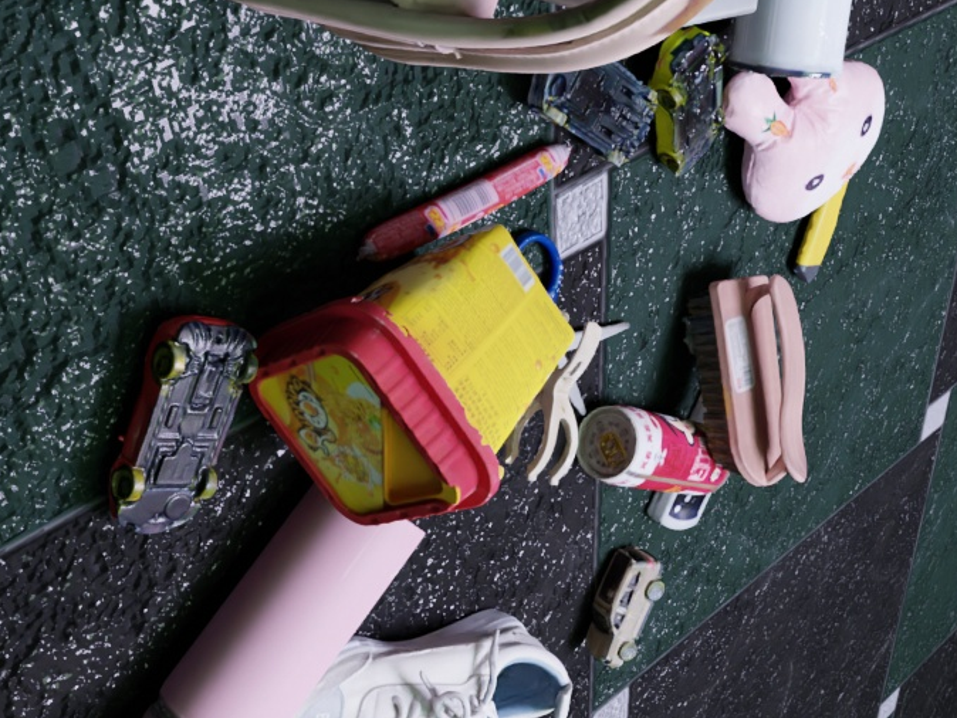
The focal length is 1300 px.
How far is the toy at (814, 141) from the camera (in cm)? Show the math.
Edges: (723, 112), (885, 112)
Actual size ≈ 10.7 cm
Apparent size = 885 − 723 = 162 px
Depth = focal length × actual size / apparent size = 1300 × 10.7 / 162 = 85.9 cm
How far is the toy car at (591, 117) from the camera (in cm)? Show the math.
Edges: (534, 75), (641, 148)
Actual size ≈ 7.1 cm
Apparent size = √((641 − 534)² + (148 − 75)²) = 130 px
Depth = focal length × actual size / apparent size = 1300 × 7.1 / 130 = 71.0 cm
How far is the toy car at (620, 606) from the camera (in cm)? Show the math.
Edges: (646, 551), (598, 660)
Actual size ≈ 8.9 cm
Apparent size = √((646 − 598)² + (660 − 551)²) = 119 px
Depth = focal length × actual size / apparent size = 1300 × 8.9 / 119 = 97.2 cm
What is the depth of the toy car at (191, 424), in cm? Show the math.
Edges: (217, 318), (144, 534)
Actual size ≈ 10.5 cm
Apparent size = √((217 − 144)² + (534 − 318)²) = 228 px
Depth = focal length × actual size / apparent size = 1300 × 10.5 / 228 = 59.9 cm
